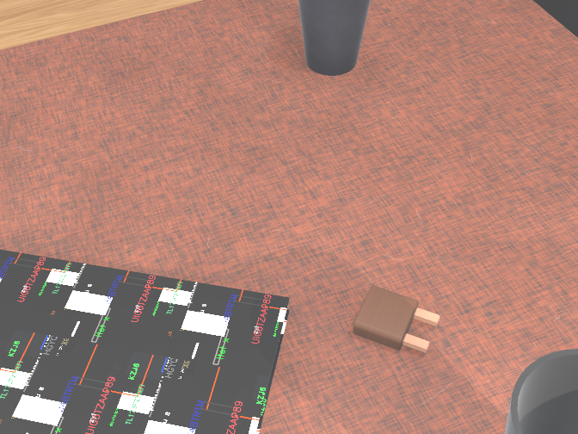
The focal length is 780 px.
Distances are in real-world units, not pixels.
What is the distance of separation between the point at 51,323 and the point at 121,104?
23.7cm

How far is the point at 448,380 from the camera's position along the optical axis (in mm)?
486

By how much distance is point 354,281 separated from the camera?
21.18 inches

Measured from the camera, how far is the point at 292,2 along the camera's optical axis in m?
0.77

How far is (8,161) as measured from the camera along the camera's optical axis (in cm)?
61.9

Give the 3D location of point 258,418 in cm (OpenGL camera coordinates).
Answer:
(-1.8, -11.6, -45.2)

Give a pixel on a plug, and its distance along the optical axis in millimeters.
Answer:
(391, 319), 499 millimeters

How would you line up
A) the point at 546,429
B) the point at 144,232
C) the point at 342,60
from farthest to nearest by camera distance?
1. the point at 342,60
2. the point at 144,232
3. the point at 546,429

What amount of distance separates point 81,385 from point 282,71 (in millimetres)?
346

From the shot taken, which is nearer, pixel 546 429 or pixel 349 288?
pixel 546 429

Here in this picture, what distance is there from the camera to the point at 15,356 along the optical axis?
1.573 ft

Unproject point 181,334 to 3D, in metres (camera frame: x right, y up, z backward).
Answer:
(-0.067, -0.074, -0.491)

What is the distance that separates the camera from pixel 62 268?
20.75 inches

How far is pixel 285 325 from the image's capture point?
0.51m

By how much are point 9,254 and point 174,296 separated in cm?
12.3

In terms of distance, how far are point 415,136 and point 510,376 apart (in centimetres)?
22.4

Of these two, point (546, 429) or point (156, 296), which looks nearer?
point (546, 429)

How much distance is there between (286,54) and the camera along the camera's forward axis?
71.4 centimetres
